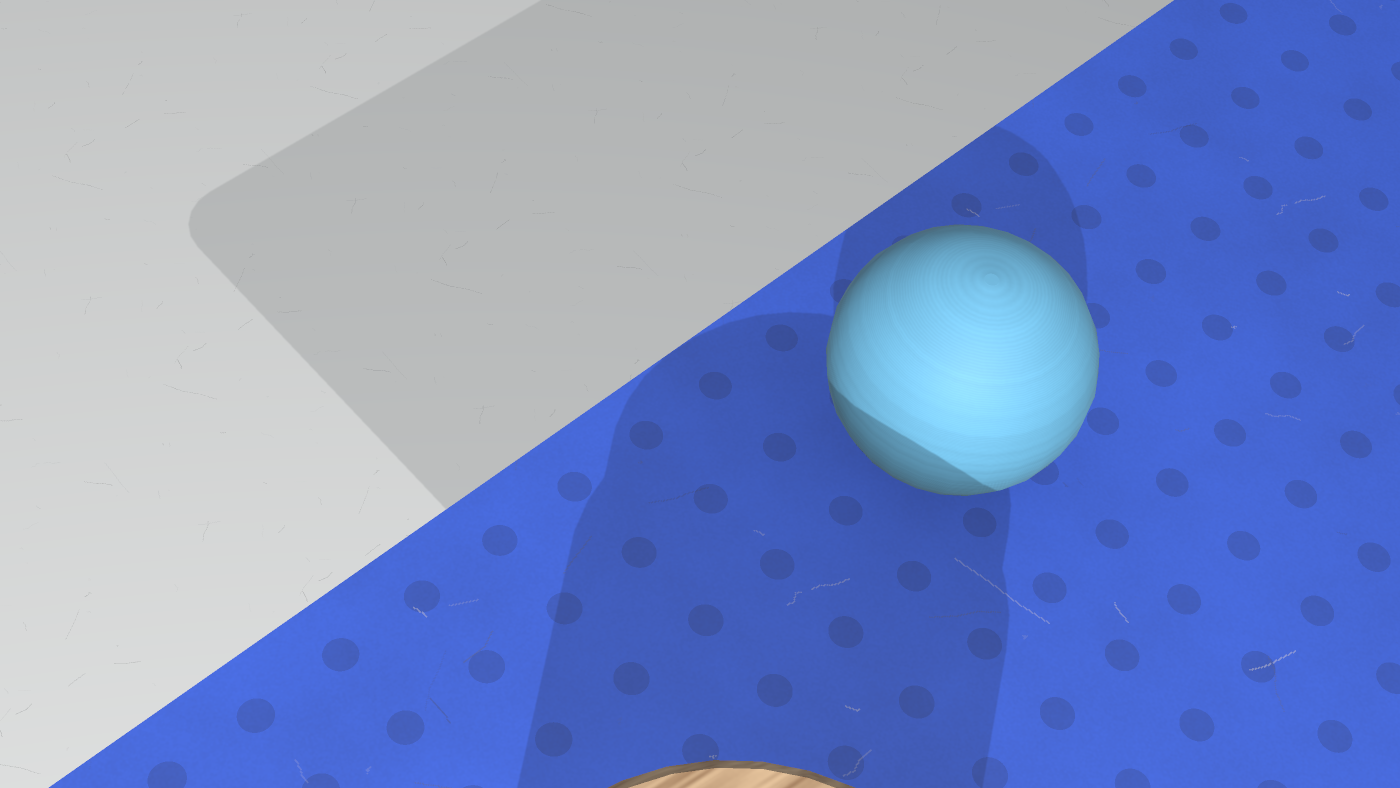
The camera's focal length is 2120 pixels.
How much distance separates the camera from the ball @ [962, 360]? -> 41.5 centimeters.
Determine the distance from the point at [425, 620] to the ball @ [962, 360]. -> 12.0 centimeters.
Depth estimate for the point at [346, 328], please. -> 129.0 centimeters.
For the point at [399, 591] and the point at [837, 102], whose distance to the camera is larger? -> The point at [837, 102].
